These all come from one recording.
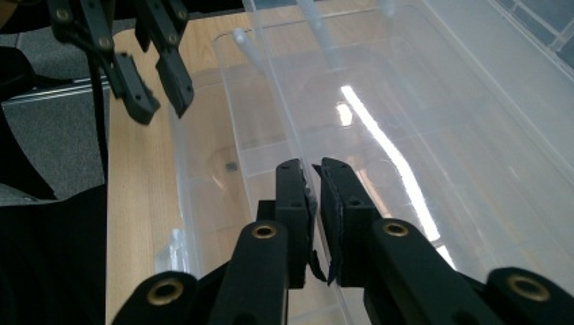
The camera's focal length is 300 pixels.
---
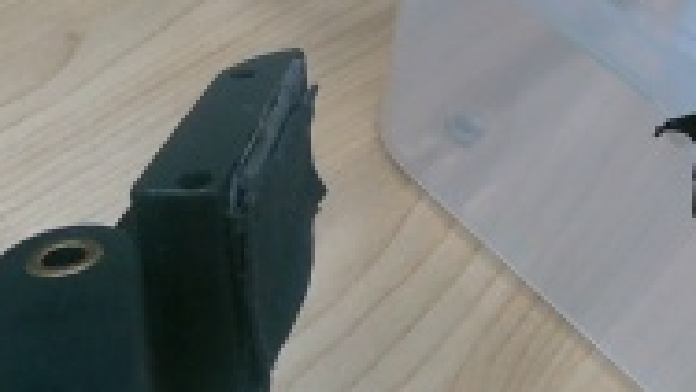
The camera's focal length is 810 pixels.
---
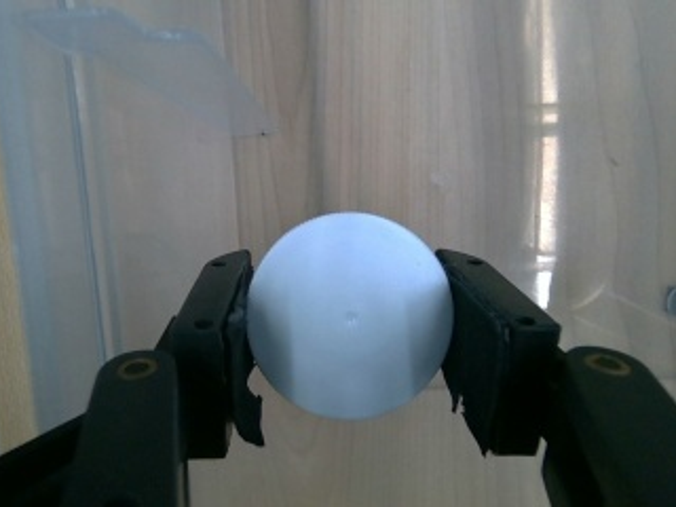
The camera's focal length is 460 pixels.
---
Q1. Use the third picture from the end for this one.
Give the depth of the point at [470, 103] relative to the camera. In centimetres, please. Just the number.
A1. 19.0

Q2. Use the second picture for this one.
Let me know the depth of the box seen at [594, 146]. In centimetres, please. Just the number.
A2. 18.9

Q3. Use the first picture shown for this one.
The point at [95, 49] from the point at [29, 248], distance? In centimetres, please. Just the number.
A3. 24.6

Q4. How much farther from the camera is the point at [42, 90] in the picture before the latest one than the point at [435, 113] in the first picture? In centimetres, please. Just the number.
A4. 5.9

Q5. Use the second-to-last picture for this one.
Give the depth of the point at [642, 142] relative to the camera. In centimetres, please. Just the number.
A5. 18.6

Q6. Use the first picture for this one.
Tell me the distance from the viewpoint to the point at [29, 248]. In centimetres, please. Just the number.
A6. 29.4

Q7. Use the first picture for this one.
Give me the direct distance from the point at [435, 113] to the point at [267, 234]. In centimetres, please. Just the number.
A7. 16.9

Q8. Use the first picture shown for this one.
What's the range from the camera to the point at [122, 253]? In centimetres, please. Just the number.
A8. 26.9

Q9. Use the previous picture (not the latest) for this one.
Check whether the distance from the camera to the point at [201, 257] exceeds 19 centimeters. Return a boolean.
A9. false

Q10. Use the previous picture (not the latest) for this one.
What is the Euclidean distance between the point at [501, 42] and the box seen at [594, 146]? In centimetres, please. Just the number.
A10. 3.4

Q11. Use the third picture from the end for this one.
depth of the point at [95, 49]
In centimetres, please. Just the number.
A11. 17.0

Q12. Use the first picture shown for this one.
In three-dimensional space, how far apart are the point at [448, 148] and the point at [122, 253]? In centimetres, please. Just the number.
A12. 28.2

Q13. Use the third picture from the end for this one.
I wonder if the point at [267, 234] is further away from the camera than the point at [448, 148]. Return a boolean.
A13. false

